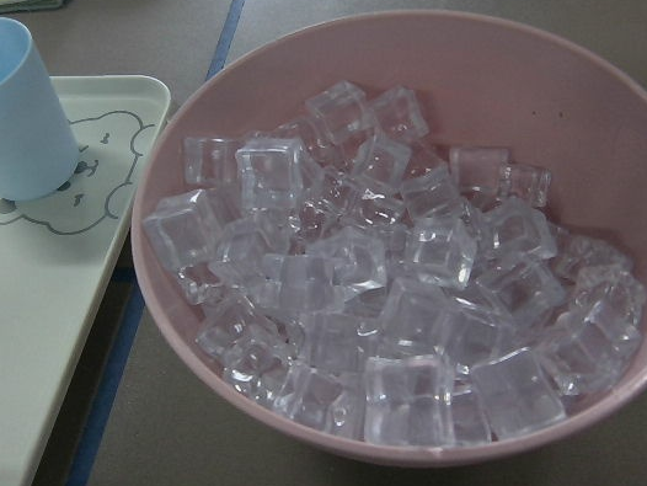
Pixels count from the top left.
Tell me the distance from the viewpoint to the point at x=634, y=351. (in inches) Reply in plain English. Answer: 7.4 inches from the camera.
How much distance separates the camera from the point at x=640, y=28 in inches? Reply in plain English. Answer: Around 15.3 inches.
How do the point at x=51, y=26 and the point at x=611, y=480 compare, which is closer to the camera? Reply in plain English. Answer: It looks like the point at x=611, y=480 is nearer.
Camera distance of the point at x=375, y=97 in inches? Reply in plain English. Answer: I'd say 11.2 inches.
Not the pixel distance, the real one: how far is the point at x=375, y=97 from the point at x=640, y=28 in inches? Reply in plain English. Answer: ~9.0 inches
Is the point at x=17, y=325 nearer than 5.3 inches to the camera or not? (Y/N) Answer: N
